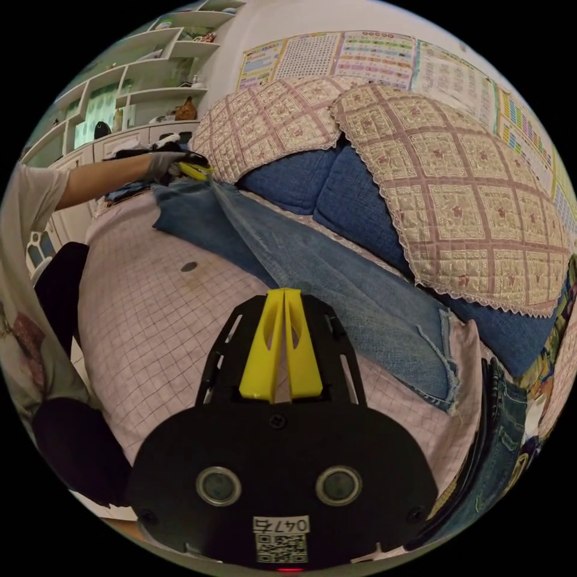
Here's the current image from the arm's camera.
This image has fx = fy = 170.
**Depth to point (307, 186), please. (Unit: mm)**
490 millimeters

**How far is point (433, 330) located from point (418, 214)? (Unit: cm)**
26.1 centimeters

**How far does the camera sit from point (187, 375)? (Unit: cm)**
16.4 centimeters

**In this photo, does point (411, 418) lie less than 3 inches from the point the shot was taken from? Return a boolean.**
false

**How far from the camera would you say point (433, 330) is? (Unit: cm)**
27.9 centimeters

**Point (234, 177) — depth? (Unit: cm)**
57.2 centimeters

